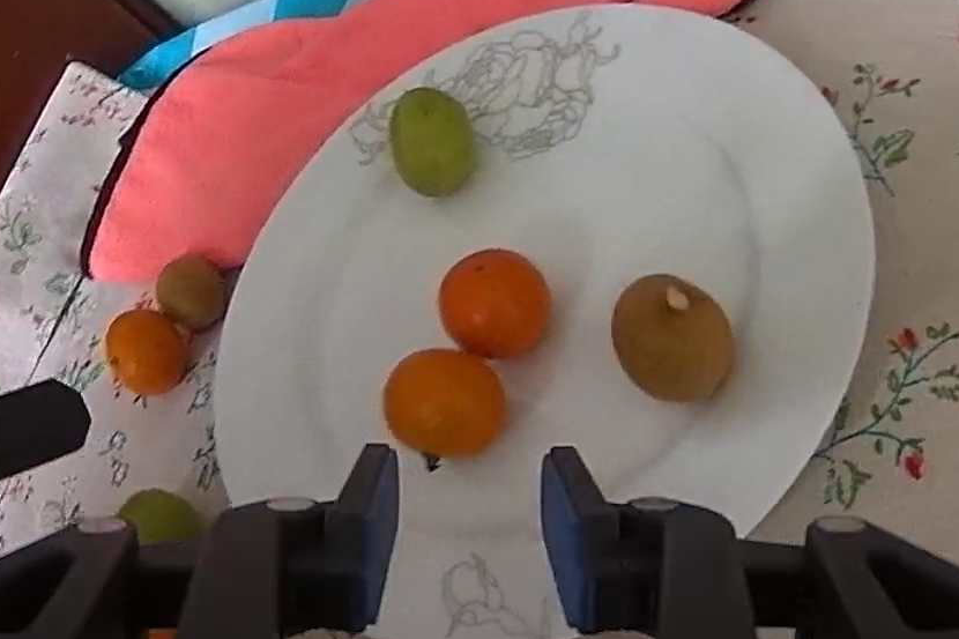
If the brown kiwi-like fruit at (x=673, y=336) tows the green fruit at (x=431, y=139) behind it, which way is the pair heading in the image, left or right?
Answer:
right
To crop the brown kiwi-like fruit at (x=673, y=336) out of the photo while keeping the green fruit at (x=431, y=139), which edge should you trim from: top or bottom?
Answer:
bottom
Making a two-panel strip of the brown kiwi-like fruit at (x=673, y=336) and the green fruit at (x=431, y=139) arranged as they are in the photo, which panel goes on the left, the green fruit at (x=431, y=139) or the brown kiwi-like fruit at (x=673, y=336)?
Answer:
the green fruit
